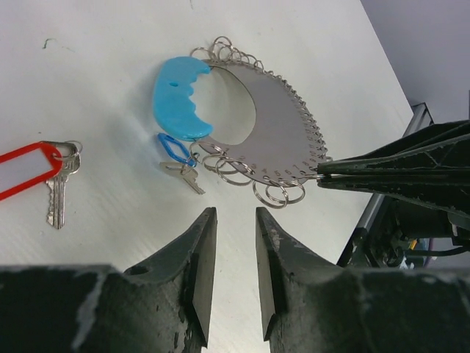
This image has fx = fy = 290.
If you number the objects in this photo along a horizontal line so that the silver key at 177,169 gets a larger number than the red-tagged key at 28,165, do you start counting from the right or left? Left.
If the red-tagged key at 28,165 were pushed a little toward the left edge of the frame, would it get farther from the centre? Yes.
